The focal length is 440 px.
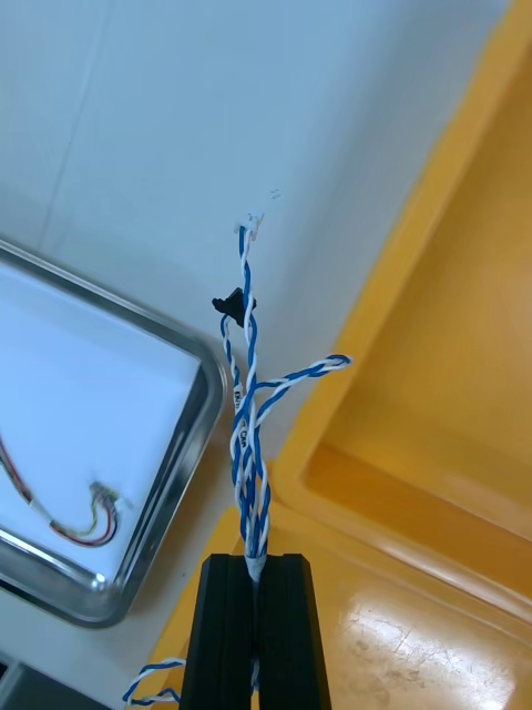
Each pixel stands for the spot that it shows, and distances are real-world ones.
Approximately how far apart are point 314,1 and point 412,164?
0.364 feet

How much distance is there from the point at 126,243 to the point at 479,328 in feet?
0.790

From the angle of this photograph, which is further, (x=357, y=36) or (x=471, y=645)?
(x=471, y=645)

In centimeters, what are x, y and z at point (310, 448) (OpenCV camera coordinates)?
(3.0, 5.2, 24.3)

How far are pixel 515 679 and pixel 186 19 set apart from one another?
1.697ft

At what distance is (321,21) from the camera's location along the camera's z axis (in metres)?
0.256

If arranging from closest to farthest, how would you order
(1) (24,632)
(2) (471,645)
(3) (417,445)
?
1. (3) (417,445)
2. (2) (471,645)
3. (1) (24,632)

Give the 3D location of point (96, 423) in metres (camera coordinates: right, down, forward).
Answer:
(-0.121, 0.052, 0.330)

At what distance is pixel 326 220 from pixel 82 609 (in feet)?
1.134

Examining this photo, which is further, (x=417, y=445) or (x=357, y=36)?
(x=417, y=445)

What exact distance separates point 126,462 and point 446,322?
0.819ft

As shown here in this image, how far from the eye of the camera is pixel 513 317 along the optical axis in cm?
27.5

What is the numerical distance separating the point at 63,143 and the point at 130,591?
1.070ft

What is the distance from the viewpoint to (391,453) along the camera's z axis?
30.5 centimetres

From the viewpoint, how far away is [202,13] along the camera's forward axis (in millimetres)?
263

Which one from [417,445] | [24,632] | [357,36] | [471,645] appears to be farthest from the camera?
[24,632]

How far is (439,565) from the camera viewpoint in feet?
0.816

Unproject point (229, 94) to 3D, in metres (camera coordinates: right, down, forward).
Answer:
(-0.017, -0.162, 0.271)

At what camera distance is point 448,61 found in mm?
252

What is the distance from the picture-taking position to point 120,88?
0.279m

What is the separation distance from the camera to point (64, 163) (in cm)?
29.4

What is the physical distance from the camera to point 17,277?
314 millimetres

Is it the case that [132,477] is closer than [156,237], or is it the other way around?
[156,237]
